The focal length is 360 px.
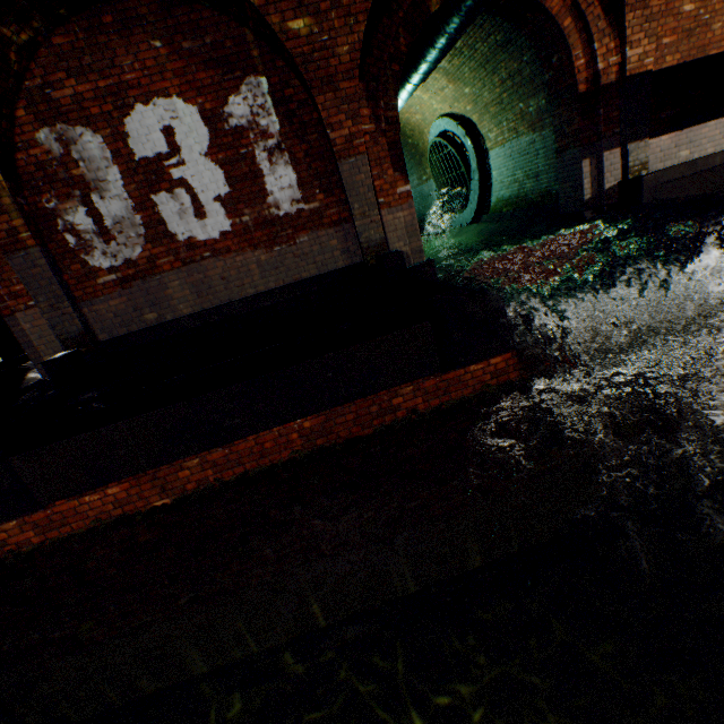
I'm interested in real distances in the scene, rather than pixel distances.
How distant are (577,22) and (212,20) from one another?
5.61 m

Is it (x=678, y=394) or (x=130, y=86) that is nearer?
(x=130, y=86)

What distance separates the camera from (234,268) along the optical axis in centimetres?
598

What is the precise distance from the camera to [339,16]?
4.71 metres

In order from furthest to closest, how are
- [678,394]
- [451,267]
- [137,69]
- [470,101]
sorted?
[470,101], [451,267], [678,394], [137,69]

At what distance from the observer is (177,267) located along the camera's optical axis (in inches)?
229

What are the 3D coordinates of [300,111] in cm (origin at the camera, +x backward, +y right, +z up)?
(-548, -93, 379)

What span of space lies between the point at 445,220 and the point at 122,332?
12379 millimetres

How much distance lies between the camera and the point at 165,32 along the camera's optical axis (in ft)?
16.1

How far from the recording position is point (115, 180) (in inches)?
210

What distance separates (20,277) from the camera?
5312 mm

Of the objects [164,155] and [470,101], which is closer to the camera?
[164,155]

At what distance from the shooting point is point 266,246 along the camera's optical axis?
19.6 ft

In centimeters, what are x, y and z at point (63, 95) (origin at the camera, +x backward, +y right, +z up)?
(-493, -406, 363)

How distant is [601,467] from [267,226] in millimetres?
6773

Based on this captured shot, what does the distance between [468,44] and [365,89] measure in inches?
183

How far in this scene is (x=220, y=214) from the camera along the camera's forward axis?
5703 mm

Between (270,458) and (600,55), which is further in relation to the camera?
(600,55)

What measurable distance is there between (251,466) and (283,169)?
4485 millimetres

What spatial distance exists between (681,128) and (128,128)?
9325mm

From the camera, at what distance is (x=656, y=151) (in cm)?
665

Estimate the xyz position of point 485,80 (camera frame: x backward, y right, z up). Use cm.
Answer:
(-883, 302, 686)

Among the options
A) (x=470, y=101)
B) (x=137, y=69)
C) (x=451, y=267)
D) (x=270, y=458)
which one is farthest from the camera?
(x=470, y=101)
